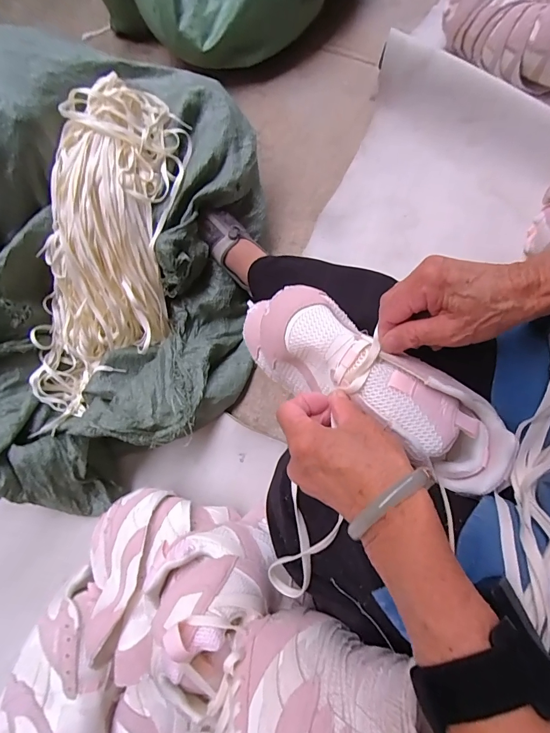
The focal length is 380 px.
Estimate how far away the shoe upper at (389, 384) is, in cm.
33.9
